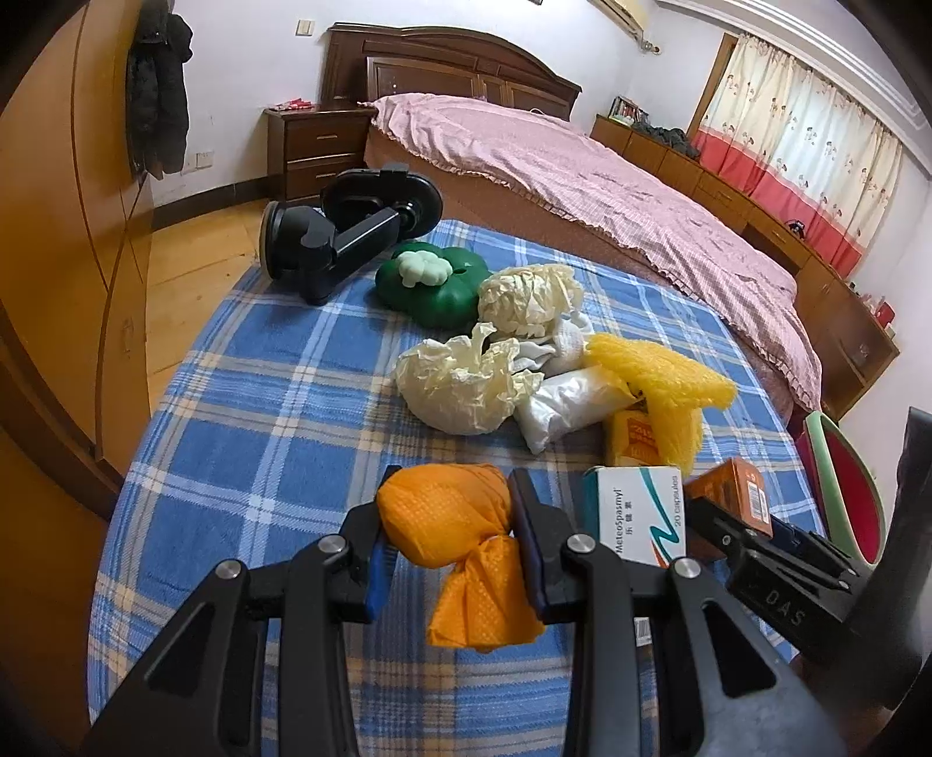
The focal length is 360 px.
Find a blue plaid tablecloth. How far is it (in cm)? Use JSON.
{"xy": [262, 407], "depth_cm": 17.6}
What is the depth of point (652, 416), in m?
0.180
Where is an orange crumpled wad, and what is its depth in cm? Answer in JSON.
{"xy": [442, 513], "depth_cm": 8.6}
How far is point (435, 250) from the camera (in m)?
0.269
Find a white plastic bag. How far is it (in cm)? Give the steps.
Location: (558, 407)
Opposite edges: (558, 375), (585, 427)
Span in the image = sqrt((585 - 558)**2 + (427 - 375)**2) = 59 px
Physical span ~ 3.3 cm
Distance = focal length * physical span / span in the image = 360 * 3.3 / 59 = 20.1 cm
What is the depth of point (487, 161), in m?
0.982
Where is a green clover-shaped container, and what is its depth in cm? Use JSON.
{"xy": [431, 286], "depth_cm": 23.1}
